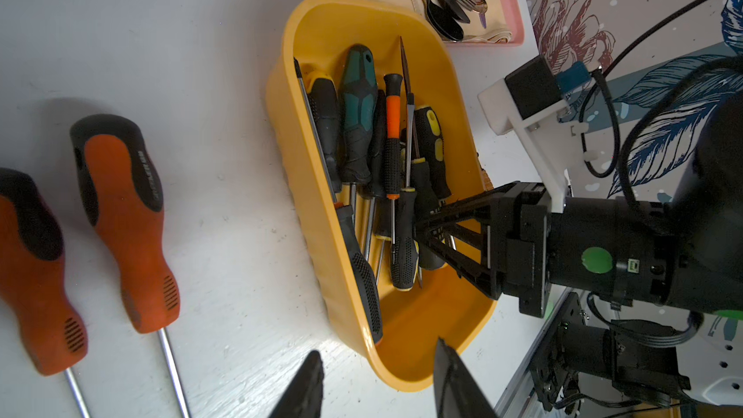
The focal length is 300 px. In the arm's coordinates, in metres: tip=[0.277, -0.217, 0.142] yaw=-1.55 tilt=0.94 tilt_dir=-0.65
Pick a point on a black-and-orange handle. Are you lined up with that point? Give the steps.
Black-and-orange handle: pixel (116, 171)
Spot straight below the gripper: (250, 312)
Error right in the image ~ -0.075 m
Error up in the image ~ 0.068 m
Image right, in the arm's axes = (cos(yaw), sin(yaw)) = (cos(-1.55), sin(-1.55)) = (0.021, -1.000)
Image up, in the arm's axes = (-sin(yaw), cos(yaw)) = (1.000, 0.021)
Move = error right * image right + error up * image up = -0.075 * (0.021, -1.000) + 0.068 * (1.000, 0.021) = (0.066, 0.076) m
New position = tip + move = (0.277, -0.217) + (0.066, 0.076) = (0.343, -0.141) m
Distance to move = sqrt(0.066**2 + 0.076**2) = 0.101 m
Lined up (within 0.02 m)? 0.101 >= 0.02, so no
